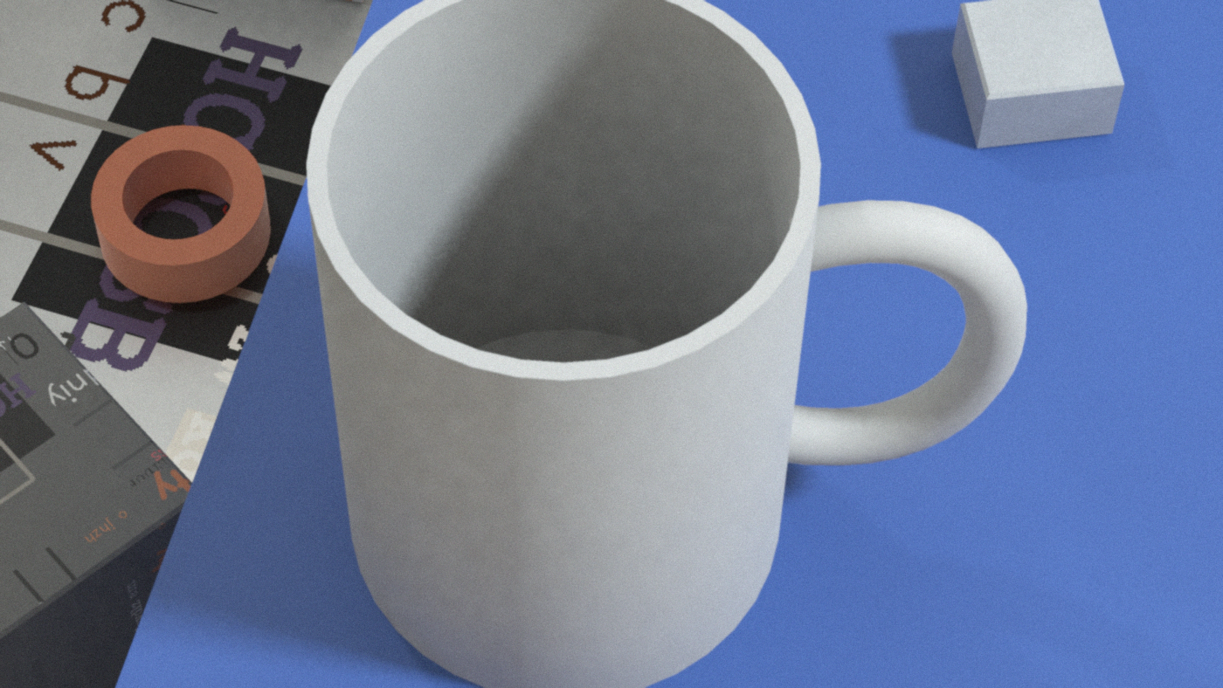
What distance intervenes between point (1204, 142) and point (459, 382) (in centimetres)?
20.6

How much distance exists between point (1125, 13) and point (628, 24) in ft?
0.53

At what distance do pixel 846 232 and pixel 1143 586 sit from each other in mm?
107

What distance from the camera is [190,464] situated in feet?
2.68

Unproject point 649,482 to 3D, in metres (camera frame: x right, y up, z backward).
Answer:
(0.006, -0.021, -0.446)

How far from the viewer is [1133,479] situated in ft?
1.73

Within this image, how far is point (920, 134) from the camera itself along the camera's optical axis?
57.1cm

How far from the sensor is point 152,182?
859mm

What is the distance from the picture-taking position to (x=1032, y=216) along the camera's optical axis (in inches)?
22.07

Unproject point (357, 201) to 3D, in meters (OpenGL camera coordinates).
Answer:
(-0.041, 0.023, -0.468)

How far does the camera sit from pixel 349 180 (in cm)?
46.0

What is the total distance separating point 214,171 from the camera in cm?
85.6

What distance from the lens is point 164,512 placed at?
0.56 meters

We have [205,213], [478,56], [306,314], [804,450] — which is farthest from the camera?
[205,213]

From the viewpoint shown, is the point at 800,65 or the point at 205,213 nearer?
the point at 800,65

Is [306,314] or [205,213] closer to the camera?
[306,314]

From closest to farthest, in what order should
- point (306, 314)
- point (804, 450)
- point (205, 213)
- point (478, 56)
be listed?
1. point (478, 56)
2. point (804, 450)
3. point (306, 314)
4. point (205, 213)

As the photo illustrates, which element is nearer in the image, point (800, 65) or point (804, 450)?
point (804, 450)

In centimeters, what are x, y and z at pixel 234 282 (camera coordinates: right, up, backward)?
(-10.9, 1.8, -84.7)

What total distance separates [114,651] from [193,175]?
300 mm

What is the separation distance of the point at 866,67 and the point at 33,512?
18.4cm

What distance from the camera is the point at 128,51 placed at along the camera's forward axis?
0.90m

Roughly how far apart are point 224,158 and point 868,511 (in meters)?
0.37
